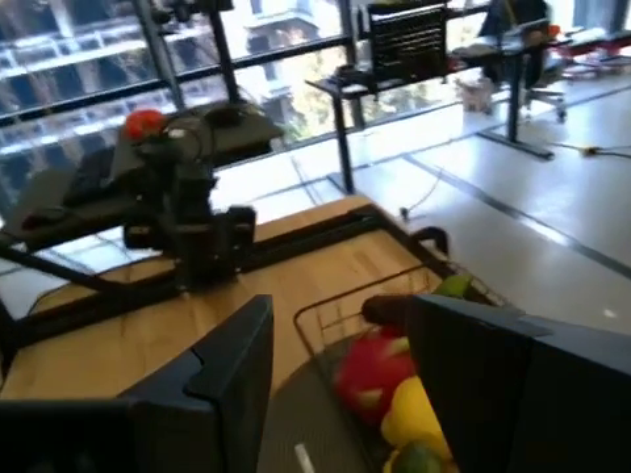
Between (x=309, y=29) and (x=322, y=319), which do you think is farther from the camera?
(x=309, y=29)

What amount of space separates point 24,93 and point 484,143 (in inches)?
141.19

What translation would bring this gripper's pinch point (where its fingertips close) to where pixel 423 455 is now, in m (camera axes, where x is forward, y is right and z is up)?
(0.244, 0.082, -0.163)

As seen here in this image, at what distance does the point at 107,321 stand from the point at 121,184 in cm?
46.9

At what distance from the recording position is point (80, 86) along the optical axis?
10.449 feet

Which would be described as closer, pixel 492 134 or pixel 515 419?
pixel 515 419

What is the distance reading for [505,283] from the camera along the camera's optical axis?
200.7cm

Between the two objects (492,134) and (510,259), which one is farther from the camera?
(492,134)

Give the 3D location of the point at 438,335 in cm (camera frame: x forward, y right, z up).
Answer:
(8.6, 2.5, -2.0)

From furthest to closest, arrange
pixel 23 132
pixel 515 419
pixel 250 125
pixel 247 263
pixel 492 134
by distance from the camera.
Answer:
pixel 492 134 > pixel 23 132 > pixel 250 125 > pixel 247 263 > pixel 515 419

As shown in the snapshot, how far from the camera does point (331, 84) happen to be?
2592mm

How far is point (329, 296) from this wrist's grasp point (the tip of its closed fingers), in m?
0.63

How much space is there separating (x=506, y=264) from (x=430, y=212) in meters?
0.67

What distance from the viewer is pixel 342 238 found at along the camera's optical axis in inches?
34.87

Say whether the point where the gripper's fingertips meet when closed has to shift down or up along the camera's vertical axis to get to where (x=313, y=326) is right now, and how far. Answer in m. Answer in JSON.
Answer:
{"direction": "down", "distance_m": 0.123}

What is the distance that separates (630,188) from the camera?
256.9 cm

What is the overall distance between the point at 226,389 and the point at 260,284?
74.4cm

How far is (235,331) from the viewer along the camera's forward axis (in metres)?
0.08

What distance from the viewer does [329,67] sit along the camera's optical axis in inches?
150.43

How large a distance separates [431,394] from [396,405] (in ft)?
1.15

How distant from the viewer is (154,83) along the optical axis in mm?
3360

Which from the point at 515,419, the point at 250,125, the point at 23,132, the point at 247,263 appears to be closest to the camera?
the point at 515,419

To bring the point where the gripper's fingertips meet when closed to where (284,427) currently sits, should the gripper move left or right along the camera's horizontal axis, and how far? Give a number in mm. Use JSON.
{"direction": "left", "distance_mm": 46}

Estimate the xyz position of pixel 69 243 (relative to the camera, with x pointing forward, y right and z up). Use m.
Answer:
(1.068, -0.632, -0.019)

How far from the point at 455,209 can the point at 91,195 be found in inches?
84.20

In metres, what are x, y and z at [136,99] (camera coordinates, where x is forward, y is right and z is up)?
(3.357, -1.437, 1.098)

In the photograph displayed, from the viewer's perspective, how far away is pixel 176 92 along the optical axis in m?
3.36
